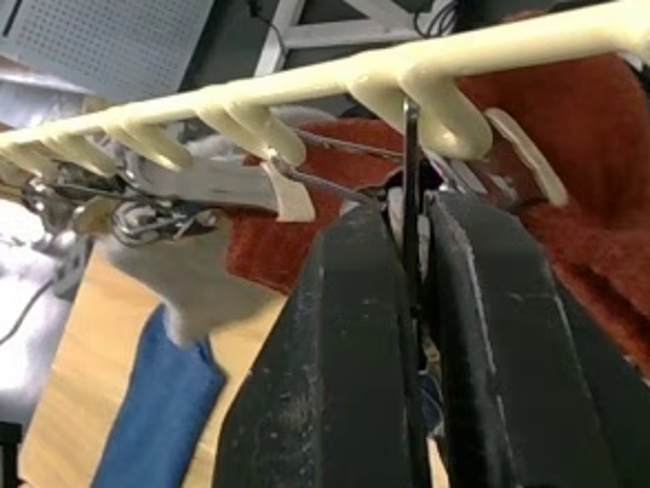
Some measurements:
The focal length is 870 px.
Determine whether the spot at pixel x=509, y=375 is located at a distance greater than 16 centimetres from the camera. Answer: nope
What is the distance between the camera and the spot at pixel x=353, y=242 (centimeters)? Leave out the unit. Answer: 8.6
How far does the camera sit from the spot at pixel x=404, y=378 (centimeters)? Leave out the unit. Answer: 7.1
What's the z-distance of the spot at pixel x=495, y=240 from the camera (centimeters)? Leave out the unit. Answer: 8.3
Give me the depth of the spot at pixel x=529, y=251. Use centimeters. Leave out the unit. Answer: 8.1
